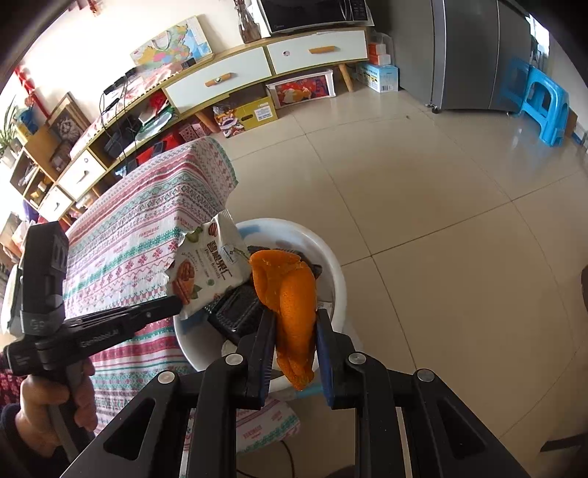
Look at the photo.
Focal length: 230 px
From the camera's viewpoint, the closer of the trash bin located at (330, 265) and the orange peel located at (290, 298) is the orange peel.
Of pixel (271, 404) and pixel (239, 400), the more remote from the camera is pixel (271, 404).
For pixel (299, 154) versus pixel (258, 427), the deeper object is pixel (299, 154).
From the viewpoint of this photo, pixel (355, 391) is 3 inches away.
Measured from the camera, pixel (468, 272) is 18 inches away.
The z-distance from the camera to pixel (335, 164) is 28 inches.
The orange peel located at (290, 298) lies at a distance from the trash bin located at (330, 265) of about 4 inches.
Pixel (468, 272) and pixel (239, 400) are 24 inches apart.
